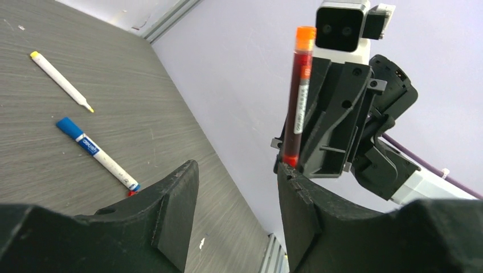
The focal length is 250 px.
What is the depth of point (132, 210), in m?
0.07
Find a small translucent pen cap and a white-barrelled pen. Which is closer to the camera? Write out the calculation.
Small translucent pen cap: at (306, 31), depth ≈ 11.9 cm
White-barrelled pen: at (39, 59), depth ≈ 35.7 cm
Comparison: 11.9 < 35.7
Closer to the camera: small translucent pen cap
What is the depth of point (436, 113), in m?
0.60
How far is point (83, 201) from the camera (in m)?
0.30
